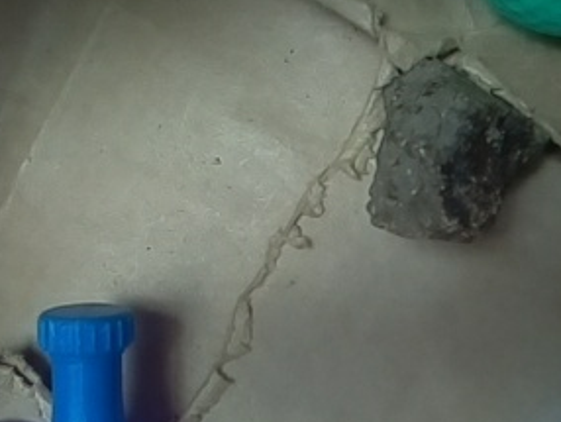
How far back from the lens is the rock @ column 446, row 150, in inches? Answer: 4.2 in
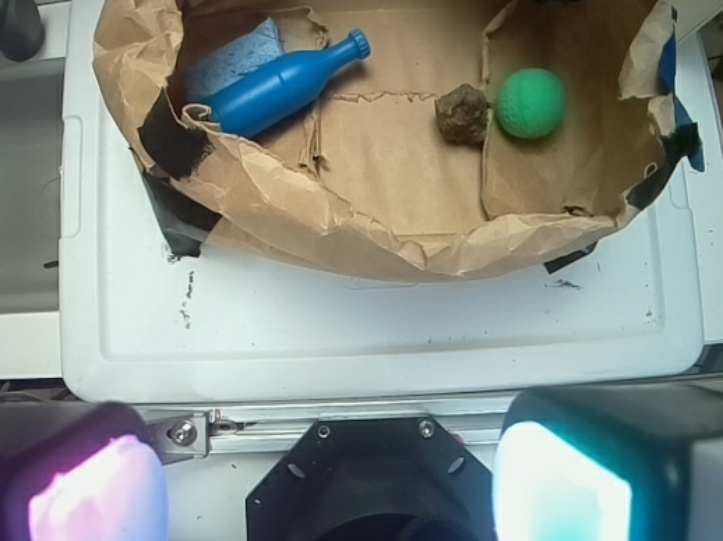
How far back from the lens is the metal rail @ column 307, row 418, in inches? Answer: 11.1 in
